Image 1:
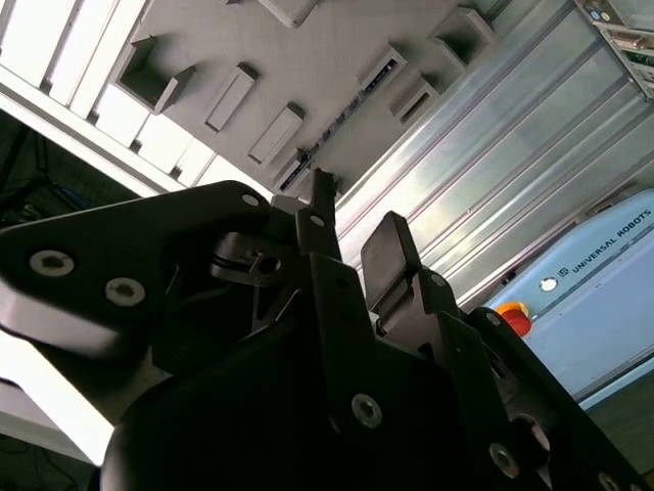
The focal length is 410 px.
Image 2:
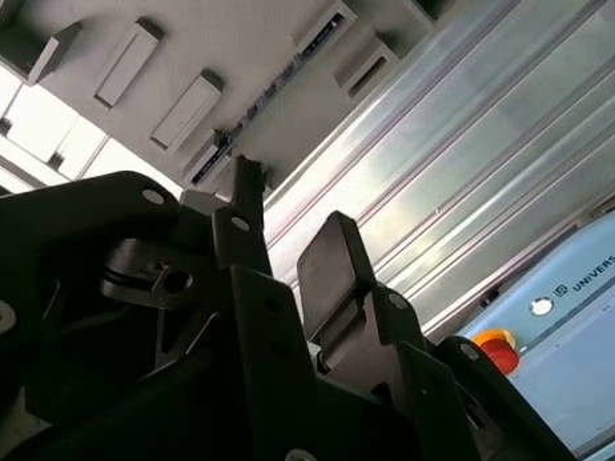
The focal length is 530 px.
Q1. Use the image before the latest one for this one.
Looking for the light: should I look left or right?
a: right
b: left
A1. a

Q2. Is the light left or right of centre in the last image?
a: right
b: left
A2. a

